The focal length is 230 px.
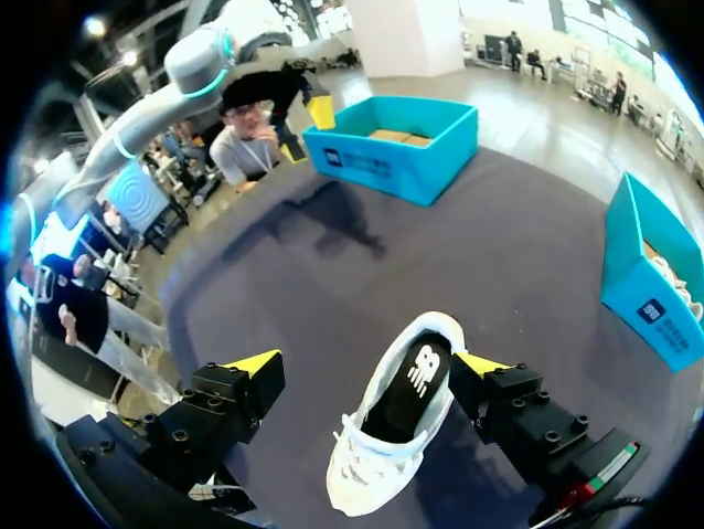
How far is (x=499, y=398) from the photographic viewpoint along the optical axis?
0.185 ft

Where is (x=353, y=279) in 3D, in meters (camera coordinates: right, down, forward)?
(0.003, 0.027, 0.403)

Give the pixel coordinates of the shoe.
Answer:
(396,442)

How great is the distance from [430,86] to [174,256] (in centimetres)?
498.7

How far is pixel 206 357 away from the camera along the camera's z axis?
396 mm

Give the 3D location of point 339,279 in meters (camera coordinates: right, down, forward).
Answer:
(-0.023, 0.027, 0.412)

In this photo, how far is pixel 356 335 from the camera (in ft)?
1.13

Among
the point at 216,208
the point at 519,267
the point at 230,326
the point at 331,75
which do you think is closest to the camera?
the point at 519,267

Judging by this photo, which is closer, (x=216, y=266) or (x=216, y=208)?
(x=216, y=266)

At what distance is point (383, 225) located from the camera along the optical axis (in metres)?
0.46

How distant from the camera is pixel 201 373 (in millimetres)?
67

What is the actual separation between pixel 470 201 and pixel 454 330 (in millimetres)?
335

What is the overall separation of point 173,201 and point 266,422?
3425 millimetres

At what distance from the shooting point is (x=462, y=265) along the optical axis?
0.36 m

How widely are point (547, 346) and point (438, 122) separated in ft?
2.01

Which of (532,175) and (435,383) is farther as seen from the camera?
(532,175)

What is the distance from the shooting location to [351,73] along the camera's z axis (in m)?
5.06

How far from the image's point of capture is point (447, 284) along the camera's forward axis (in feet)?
1.14
